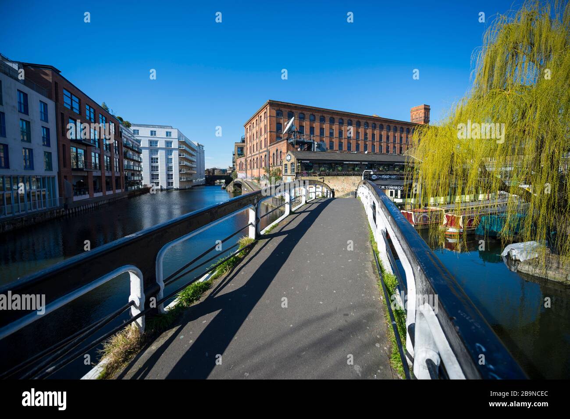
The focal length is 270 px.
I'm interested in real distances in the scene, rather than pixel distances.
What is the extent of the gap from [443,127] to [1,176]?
30.1 m

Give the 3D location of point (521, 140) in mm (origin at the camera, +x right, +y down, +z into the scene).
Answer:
(4334, -1269, 4891)

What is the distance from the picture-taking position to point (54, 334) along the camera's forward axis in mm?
1541

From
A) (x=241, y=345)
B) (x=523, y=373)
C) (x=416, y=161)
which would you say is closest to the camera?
(x=523, y=373)

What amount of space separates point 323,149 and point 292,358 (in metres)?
57.1

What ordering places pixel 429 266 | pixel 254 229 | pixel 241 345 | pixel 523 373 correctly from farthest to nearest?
pixel 254 229, pixel 241 345, pixel 429 266, pixel 523 373

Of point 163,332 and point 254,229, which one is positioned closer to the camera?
point 163,332

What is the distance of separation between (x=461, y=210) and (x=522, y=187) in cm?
126

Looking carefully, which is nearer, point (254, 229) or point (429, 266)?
point (429, 266)

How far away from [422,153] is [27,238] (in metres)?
26.2

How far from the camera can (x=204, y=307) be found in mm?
3232

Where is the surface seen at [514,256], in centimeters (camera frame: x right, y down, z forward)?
(977, 199, 1134)

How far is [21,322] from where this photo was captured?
140 centimetres

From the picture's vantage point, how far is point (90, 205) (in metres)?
36.3

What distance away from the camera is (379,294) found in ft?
11.4

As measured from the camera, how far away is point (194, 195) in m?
60.5

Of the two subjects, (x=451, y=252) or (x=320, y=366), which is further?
(x=451, y=252)

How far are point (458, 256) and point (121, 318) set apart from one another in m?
15.5

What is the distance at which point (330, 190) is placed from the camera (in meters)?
21.6

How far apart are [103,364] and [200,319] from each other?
96cm

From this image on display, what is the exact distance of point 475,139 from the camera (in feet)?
18.2

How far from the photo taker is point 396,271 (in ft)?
8.73

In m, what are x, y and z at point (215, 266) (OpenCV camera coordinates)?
(-1.11, 0.91, 4.28)
